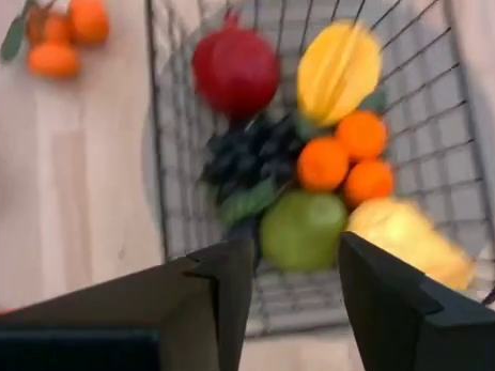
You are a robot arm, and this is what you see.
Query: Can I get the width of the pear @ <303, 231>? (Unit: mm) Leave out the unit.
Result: 72
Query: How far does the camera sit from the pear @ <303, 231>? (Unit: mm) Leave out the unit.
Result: 288
